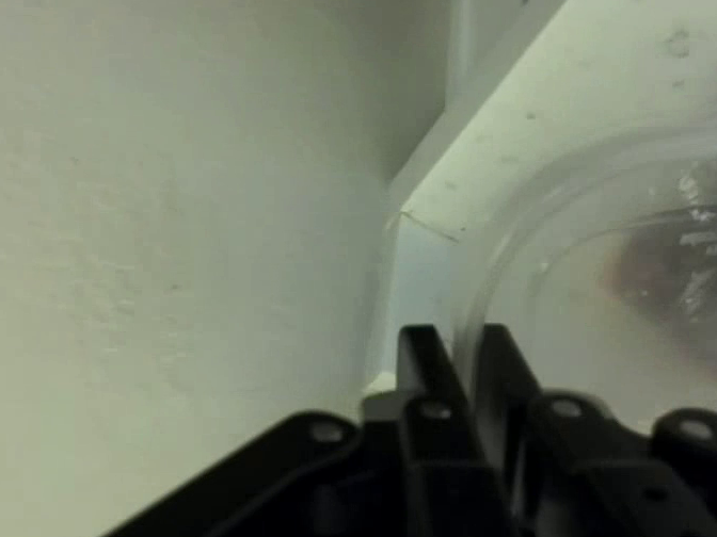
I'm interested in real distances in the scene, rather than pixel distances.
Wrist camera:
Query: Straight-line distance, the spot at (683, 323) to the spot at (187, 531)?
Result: About 130 millimeters, straight-line.
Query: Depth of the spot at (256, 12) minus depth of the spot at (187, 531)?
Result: About 406 millimeters further away.
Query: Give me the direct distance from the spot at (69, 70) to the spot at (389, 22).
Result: approx 254 millimeters
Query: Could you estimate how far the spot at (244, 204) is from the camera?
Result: It's roughly 396 millimeters from the lens.
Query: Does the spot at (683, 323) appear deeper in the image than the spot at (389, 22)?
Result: nope
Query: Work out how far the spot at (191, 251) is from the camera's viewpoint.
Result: The camera is 360 millimeters from the spot at (191, 251).
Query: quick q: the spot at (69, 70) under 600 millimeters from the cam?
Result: yep
